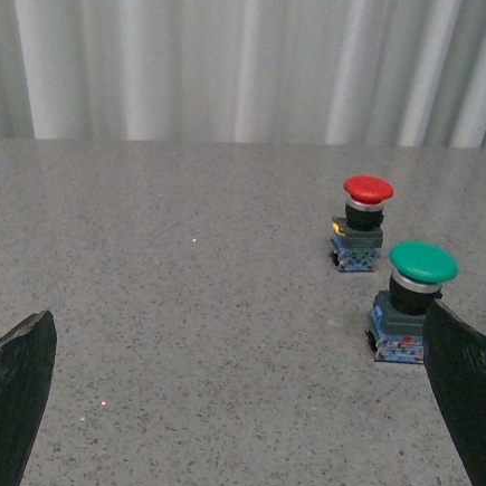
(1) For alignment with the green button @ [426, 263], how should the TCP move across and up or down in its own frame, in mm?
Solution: Right 129 mm, then down 78 mm
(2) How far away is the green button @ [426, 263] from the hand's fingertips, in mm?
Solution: Approximately 202 mm
